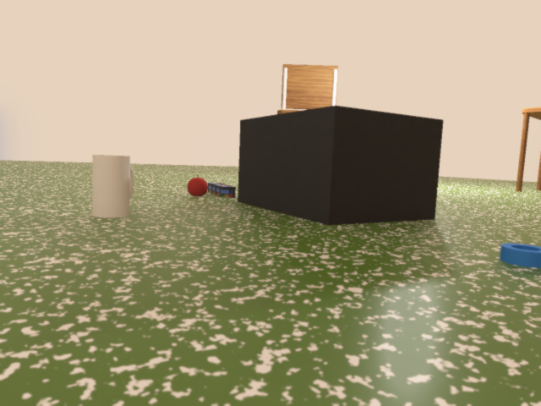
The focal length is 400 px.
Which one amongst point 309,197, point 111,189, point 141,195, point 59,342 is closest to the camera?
point 59,342

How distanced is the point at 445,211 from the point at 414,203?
0.278 m

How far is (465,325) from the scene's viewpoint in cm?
29.8

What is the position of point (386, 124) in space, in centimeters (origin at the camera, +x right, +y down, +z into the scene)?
(23.0, -15.5, 79.1)

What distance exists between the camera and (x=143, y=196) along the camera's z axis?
3.686 ft

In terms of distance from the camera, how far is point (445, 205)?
1.223 meters

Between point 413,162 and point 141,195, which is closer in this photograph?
point 413,162

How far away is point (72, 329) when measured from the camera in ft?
0.864

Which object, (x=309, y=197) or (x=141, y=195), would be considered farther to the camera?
(x=141, y=195)

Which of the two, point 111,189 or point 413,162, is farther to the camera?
point 413,162

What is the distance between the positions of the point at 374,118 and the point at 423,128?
14.1cm

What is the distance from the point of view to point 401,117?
808mm

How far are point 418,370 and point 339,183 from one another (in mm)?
537

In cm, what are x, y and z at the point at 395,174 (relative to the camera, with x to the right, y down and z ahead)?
(25.5, -5.8, 81.8)

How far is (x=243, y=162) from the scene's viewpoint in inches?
41.64

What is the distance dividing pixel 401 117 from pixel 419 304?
55.4cm

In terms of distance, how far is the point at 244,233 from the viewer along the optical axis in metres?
0.634

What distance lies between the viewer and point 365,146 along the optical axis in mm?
770

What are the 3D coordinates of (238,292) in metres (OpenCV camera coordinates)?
(-0.028, 0.078, 0.351)

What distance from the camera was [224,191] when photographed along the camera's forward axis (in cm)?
118.9

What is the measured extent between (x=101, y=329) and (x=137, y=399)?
0.089 m

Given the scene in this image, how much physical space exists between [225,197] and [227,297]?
0.866 metres

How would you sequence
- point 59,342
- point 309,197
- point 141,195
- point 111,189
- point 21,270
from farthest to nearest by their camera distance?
point 141,195 → point 309,197 → point 111,189 → point 21,270 → point 59,342
